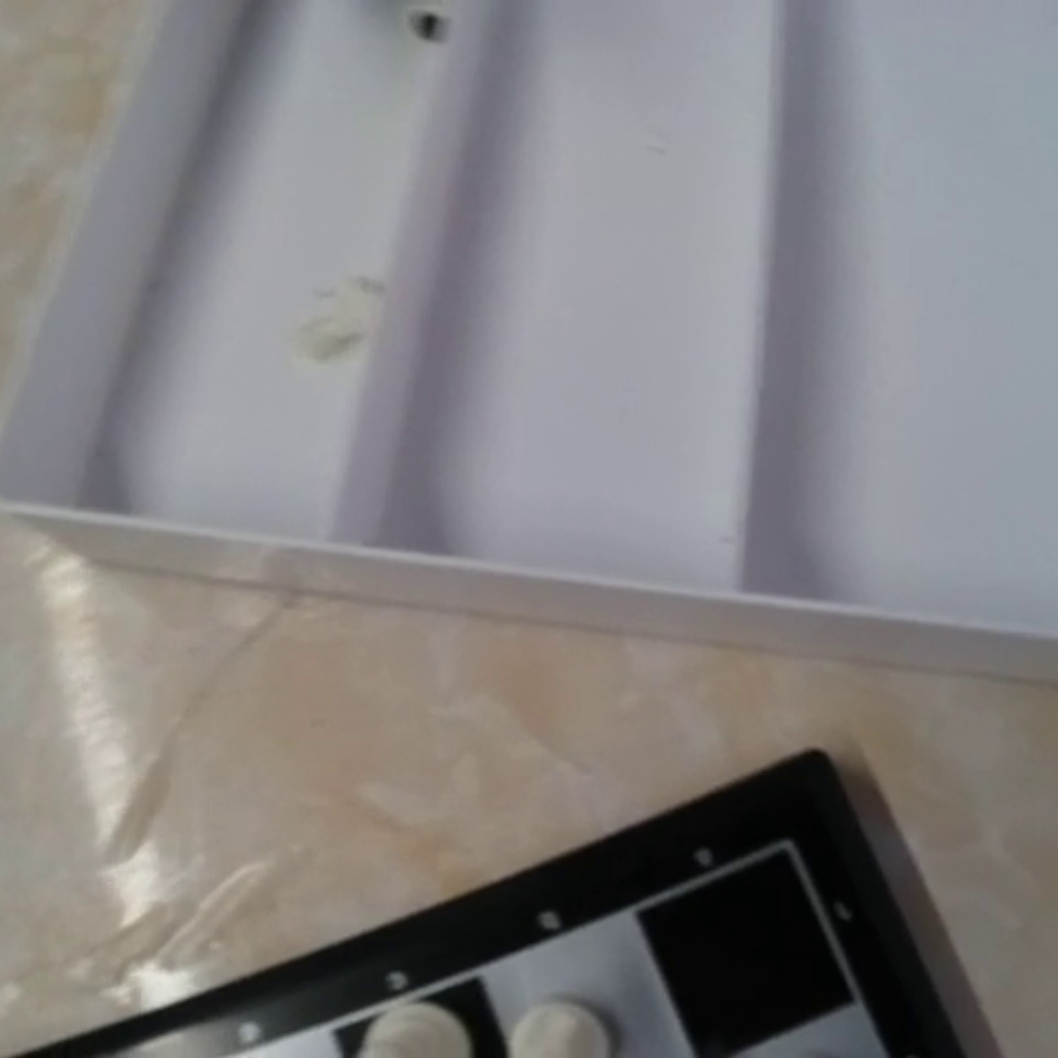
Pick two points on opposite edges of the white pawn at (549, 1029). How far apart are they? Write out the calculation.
True size ≈ 1.6 cm
Edges: (516, 1029), (605, 1029)
Apparent size = 605 − 516 = 89 px
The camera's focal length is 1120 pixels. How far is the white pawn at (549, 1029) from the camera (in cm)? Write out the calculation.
Distance = focal length × true size / apparent size = 1120 × 1.6 / 89 = 20.1 cm
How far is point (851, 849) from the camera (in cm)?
20.4
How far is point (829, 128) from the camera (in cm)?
27.6
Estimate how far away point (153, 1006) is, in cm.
22.6
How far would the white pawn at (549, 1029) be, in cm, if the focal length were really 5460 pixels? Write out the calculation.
Distance = focal length × true size / apparent size = 5460 × 1.6 / 89 = 98.2 cm
